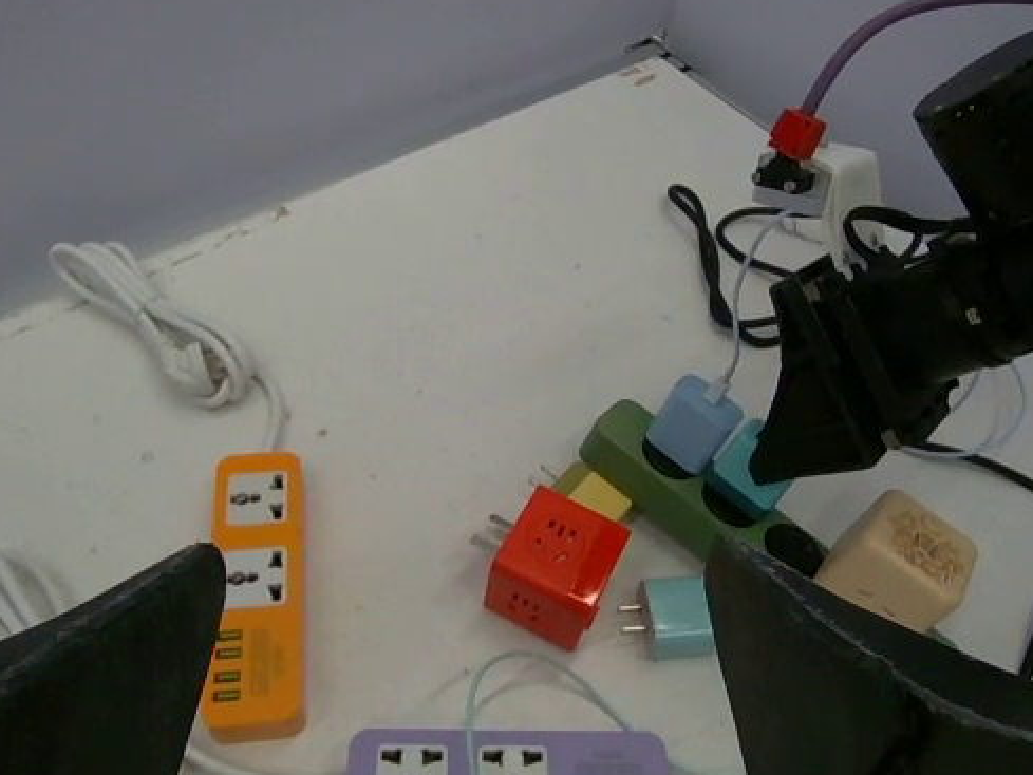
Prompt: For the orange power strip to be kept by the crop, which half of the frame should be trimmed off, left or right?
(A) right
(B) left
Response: A

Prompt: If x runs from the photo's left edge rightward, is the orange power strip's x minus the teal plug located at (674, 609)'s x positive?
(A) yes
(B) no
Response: B

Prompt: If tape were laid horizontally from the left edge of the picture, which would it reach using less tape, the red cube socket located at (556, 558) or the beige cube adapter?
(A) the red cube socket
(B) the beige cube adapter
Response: A

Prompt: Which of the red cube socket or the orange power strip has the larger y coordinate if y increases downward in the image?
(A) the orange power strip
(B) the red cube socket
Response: A

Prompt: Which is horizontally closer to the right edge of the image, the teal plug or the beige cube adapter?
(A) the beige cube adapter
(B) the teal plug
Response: A

